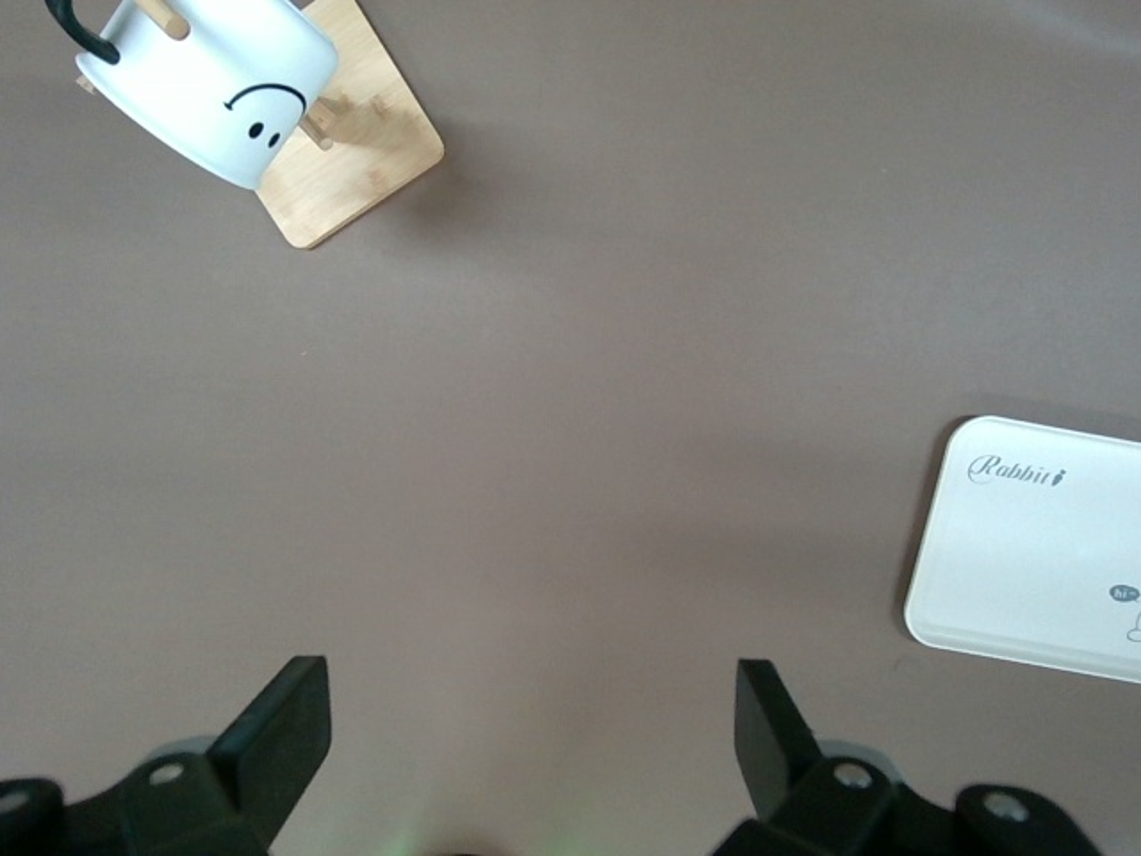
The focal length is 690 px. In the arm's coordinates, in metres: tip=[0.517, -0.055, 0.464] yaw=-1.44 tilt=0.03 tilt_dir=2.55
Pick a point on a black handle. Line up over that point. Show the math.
Black handle: at (104, 49)
Where the gripper would land: (575, 446)
Gap right in the image ≈ -0.203 m
Gap up in the image ≈ 0.224 m
Image right, in the arm's axes = (cos(yaw), sin(yaw)) = (cos(-1.44), sin(-1.44)) = (0.130, -0.991)
Image up, in the arm's axes = (-sin(yaw), cos(yaw)) = (0.991, 0.130)
Move = gap right × image right + gap up × image up = -0.203 × (0.130, -0.991) + 0.224 × (0.991, 0.130) = (0.196, 0.230) m
New position = tip + move = (0.517, -0.055) + (0.196, 0.230) = (0.713, 0.175) m
Length of the move = √(0.196² + 0.230²) = 0.302 m
Lined up before moving (within 0.02 m)? 0.302 ≥ 0.02, so no
